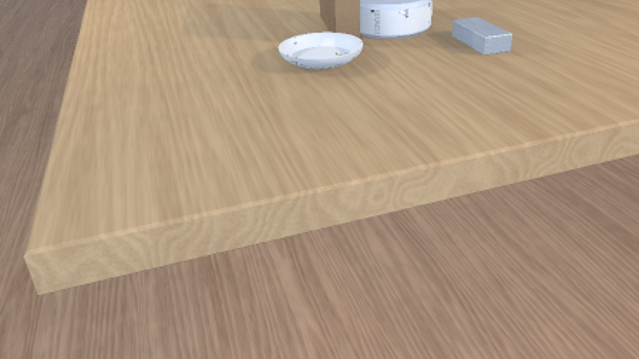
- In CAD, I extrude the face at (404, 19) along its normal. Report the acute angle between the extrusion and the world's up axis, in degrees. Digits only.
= 90
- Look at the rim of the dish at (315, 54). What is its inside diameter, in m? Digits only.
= 0.074
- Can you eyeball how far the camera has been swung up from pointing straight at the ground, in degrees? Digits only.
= 58
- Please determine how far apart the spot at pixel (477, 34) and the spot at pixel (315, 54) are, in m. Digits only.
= 0.151
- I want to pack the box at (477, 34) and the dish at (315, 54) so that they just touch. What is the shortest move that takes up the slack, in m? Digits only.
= 0.102
